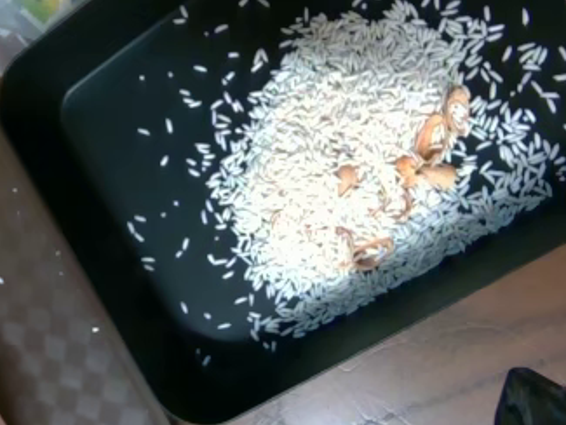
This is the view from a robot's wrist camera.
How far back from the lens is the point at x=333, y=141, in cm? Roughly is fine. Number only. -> 26
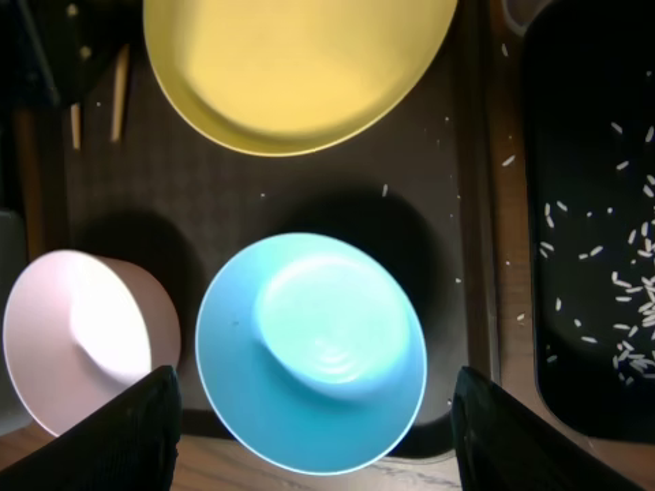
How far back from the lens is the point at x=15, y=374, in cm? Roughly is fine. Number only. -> 28
